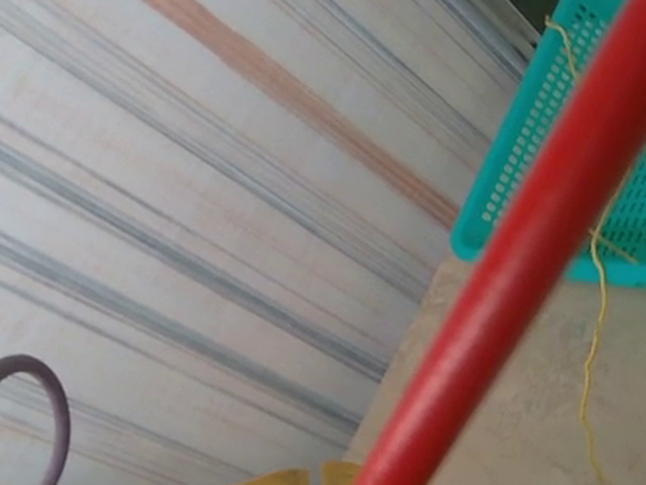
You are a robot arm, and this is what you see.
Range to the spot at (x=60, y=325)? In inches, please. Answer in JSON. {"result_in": 25}
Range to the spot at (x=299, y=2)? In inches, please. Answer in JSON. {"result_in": 28}
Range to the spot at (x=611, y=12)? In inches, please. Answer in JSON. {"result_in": 26}
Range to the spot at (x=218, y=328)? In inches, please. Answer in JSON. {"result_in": 28}
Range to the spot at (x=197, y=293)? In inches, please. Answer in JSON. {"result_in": 27}
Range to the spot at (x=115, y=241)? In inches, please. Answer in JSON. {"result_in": 26}
